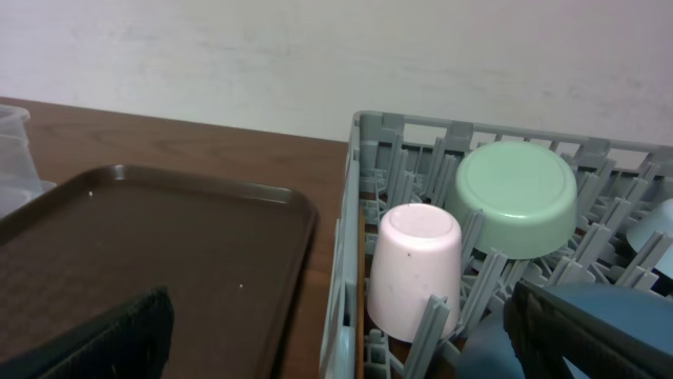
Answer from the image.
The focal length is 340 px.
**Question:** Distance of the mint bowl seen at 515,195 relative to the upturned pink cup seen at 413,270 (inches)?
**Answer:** 5.1 in

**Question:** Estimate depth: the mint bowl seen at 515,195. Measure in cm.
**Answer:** 29.2 cm

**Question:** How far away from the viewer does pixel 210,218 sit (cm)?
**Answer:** 39.2 cm

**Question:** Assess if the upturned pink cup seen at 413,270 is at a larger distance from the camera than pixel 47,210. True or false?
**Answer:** false

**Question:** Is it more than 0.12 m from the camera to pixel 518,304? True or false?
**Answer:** false

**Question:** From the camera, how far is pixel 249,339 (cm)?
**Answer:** 26.7 cm

